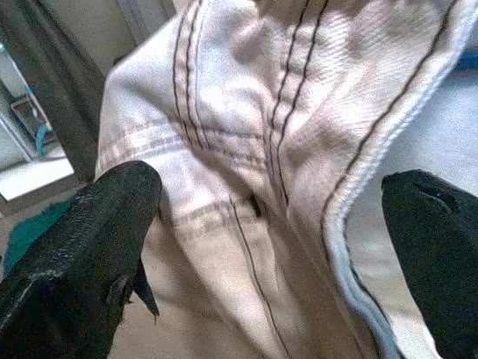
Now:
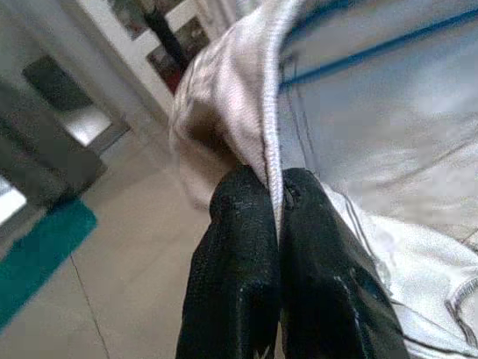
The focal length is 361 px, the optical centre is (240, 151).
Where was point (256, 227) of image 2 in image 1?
on the gripper
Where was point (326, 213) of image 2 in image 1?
on the gripper
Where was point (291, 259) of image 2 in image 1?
on the gripper
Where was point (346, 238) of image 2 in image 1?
on the gripper
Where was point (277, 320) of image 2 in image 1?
on the gripper
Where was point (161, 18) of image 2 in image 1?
hidden
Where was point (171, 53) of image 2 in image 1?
hidden
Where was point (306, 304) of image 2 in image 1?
on the gripper
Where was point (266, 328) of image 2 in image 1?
on the gripper
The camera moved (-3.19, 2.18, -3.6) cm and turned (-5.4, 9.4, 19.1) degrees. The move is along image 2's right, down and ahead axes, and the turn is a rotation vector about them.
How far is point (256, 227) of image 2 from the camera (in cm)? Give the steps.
Match in image 1: it moves with the camera, so can't triangulate
Estimated depth ~ 6.6 cm
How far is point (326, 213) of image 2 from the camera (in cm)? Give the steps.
Match in image 1: it moves with the camera, so can't triangulate
Estimated depth ~ 7.0 cm
